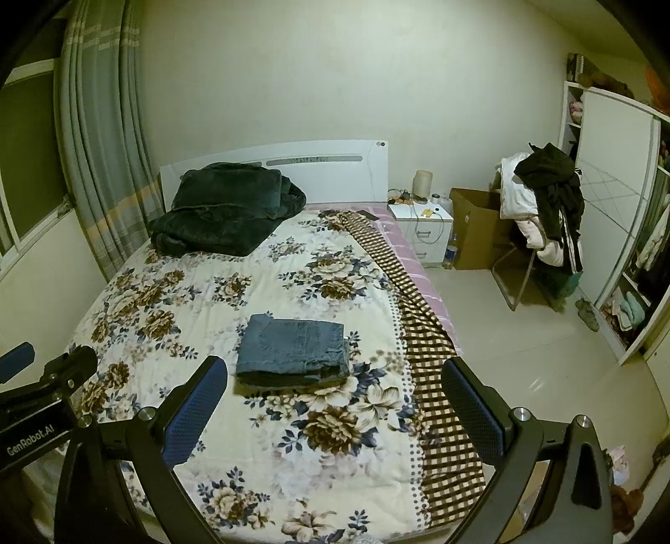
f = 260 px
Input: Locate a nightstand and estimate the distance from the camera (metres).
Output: (427, 226), 1.70 m
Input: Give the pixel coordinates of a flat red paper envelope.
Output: I can't answer that: there isn't a flat red paper envelope in the photo.
